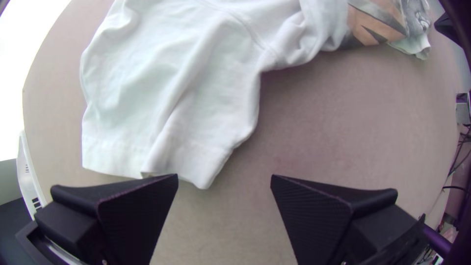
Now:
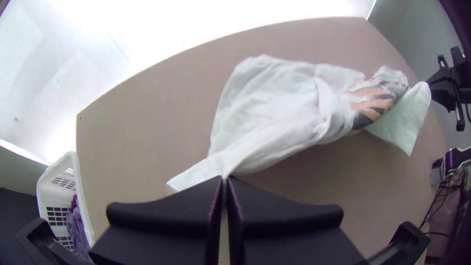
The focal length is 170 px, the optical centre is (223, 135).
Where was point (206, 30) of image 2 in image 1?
out of view
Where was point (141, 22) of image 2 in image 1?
out of view
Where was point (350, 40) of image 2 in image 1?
out of view
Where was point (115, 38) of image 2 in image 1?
out of view
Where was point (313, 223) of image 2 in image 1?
on the gripper
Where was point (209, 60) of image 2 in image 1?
out of view
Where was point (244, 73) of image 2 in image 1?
out of view
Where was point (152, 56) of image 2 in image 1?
out of view
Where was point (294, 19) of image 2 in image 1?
out of view
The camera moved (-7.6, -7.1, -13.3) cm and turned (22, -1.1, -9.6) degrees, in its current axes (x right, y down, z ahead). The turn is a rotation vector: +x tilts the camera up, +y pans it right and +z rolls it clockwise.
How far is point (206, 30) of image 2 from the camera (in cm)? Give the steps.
Same point in image 1: out of view, so can't triangulate
Estimated depth ≈ 40.7 cm
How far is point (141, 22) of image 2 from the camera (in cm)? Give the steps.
Same point in image 1: out of view, so can't triangulate
Estimated depth ≈ 33.7 cm
